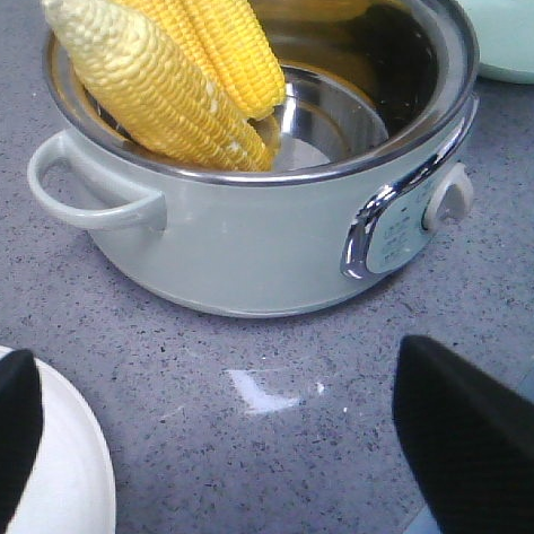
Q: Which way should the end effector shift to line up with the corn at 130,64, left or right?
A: Left
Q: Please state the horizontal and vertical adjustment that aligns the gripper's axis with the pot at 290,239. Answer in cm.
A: 3.8 centimetres right, 2.9 centimetres down
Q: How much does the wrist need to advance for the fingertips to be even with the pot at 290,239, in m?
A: About 0.149 metres
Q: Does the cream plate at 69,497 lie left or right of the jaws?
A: Left
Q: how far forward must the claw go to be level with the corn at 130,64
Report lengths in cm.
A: About 12.9 centimetres
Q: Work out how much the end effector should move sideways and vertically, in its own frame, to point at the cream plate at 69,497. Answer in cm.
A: 7.2 centimetres left, 15.2 centimetres down
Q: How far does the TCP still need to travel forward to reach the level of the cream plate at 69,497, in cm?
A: About 11.3 centimetres
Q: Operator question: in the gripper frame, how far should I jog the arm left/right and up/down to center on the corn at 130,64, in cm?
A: 3.2 centimetres left, 5.4 centimetres up
